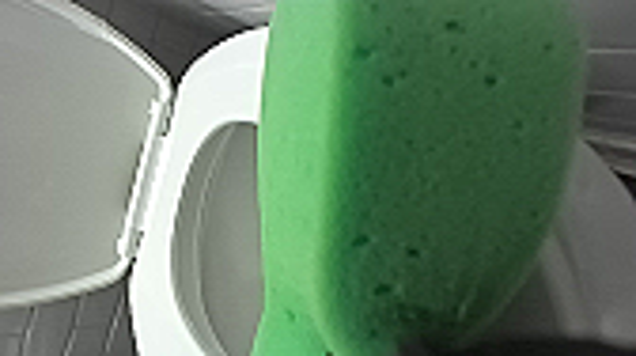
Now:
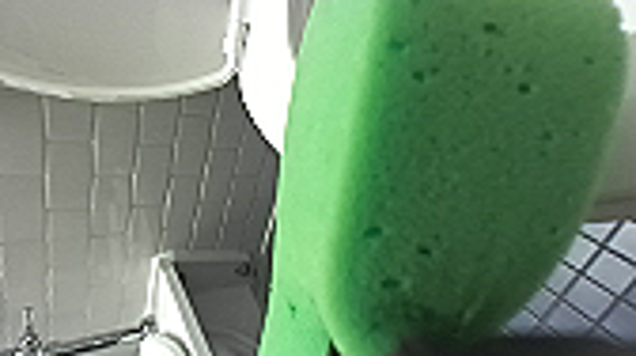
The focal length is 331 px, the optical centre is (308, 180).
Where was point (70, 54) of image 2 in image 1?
out of view
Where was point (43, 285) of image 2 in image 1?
out of view
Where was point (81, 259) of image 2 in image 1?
out of view
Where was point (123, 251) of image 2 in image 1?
out of view
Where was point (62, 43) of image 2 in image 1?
out of view
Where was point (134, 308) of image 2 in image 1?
out of view
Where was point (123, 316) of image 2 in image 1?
out of view
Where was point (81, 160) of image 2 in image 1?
out of view
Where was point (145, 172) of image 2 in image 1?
[38, 326]
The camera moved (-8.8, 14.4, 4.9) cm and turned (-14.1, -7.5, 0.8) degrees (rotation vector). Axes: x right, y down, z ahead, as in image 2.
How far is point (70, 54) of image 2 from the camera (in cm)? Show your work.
Match in image 1: out of view, so can't triangulate
Depth ≈ 36.4 cm
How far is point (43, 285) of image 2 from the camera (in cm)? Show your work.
Match in image 1: out of view, so can't triangulate
Depth ≈ 73.7 cm
